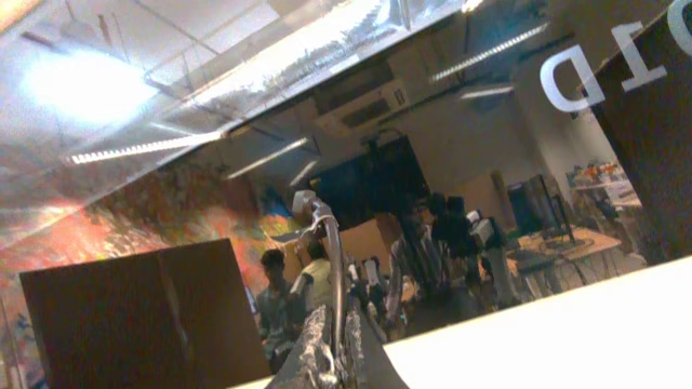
From the look of it, the point at (77, 307) is 93.0 cm from the camera.
In this image, the depth of the point at (84, 294) is roughly 95.5 cm.
The estimated depth of the point at (94, 361) from the camera is 90.8 cm.
For the point at (624, 36) versus the point at (119, 292), the deeper object is the point at (119, 292).
In this photo, of the point at (551, 88) and the point at (58, 327), the one closer to the camera is the point at (551, 88).
The direct distance between the point at (58, 327) and the point at (94, 361) works out to 12.4 cm.
